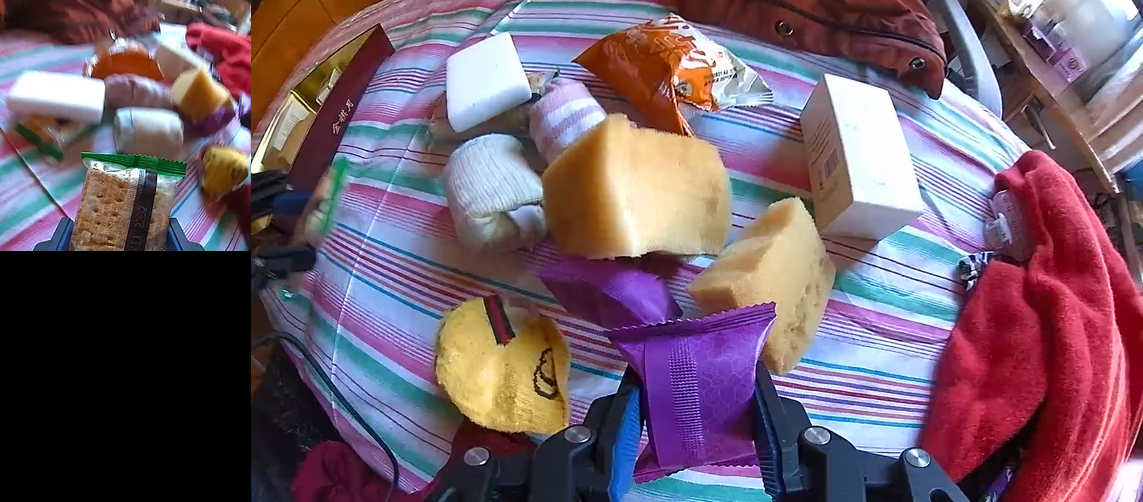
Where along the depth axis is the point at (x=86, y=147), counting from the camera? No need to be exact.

I'd estimate 238 mm.

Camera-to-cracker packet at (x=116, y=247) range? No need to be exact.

The depth is 91 mm.

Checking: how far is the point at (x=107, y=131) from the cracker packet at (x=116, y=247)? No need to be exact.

I'd say 181 mm.

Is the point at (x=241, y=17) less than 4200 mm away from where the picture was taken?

yes

